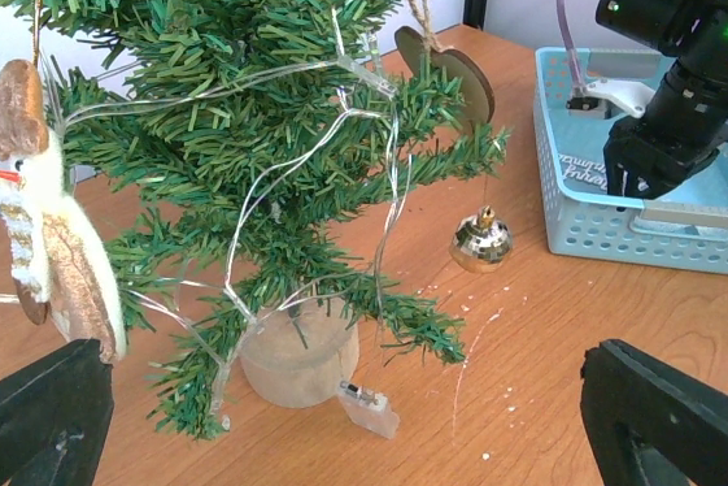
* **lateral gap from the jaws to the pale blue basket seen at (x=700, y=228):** right: 0.297 metres
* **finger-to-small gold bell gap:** 0.230 metres
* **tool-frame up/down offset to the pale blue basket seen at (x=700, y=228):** down: 0.136 metres
